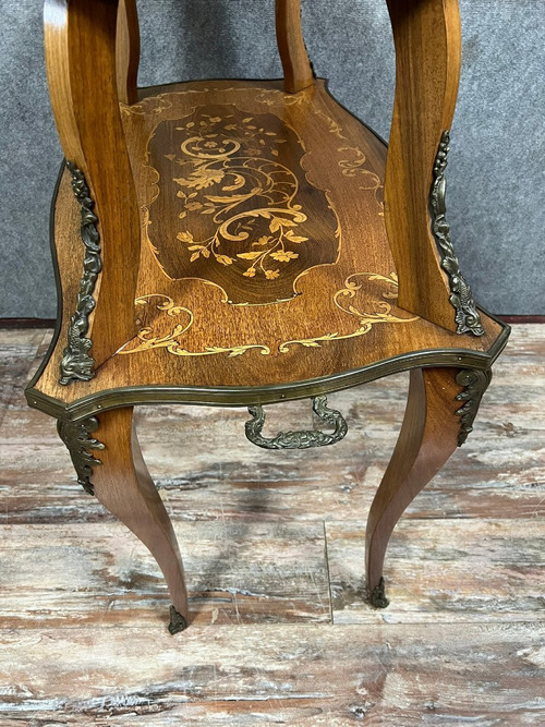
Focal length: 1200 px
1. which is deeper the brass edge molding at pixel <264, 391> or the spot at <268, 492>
The spot at <268, 492>, I'd say.
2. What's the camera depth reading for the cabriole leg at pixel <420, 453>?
It's roughly 4.0 feet from the lens.
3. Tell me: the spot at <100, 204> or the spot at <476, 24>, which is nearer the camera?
The spot at <100, 204> is closest.
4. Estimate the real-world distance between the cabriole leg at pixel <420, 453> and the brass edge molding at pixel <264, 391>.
Best guess: 0.8 feet.
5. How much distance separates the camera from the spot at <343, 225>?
Approximately 4.0 feet.
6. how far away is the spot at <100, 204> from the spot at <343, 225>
I get 1.0 feet.
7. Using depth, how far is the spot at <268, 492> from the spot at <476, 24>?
They're about 2.2 feet apart.
